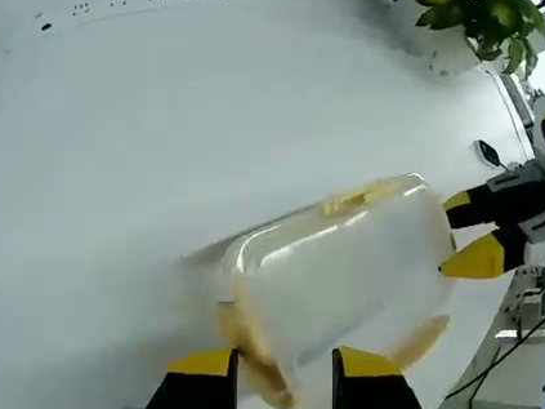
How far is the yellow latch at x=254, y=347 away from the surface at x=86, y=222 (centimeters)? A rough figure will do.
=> 14cm.
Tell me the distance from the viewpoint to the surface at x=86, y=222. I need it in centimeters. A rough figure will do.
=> 15cm.
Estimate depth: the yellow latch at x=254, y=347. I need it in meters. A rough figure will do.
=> 0.10m.
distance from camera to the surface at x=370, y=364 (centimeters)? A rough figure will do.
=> 9cm.
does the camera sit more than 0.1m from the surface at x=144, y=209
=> Yes.
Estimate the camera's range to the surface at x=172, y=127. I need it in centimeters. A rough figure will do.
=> 19cm.
